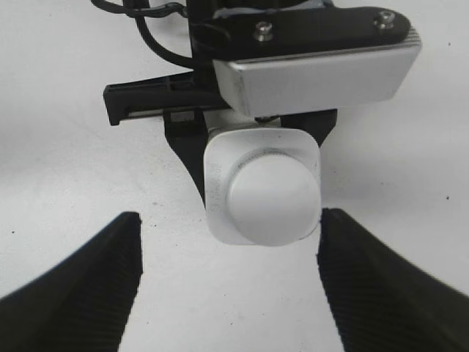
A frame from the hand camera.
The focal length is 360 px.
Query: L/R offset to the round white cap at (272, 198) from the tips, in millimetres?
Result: right by 18
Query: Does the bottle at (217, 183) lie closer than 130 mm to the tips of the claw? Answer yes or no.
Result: Yes
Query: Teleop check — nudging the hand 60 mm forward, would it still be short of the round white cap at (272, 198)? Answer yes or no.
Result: No
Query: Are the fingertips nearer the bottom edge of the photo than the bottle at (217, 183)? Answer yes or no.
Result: Yes
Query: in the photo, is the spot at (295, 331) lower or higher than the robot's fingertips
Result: Lower
